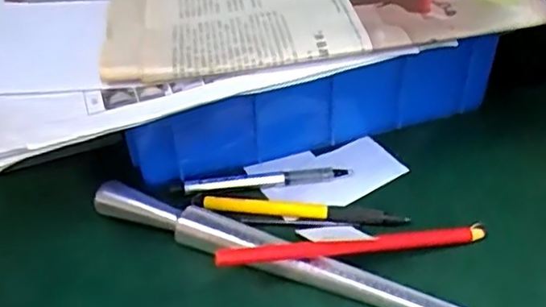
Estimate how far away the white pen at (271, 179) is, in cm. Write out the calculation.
Opposite edges: (170, 190), (350, 172)
Real size across the view ≈ 12.5 cm
Size in pixels = √((350 - 170)² + (190 - 172)²) = 181 px
Focal length ≈ 620 px
Depth = focal length · real size / size in pixels = 620 · 12.5 / 181 = 42.8 cm
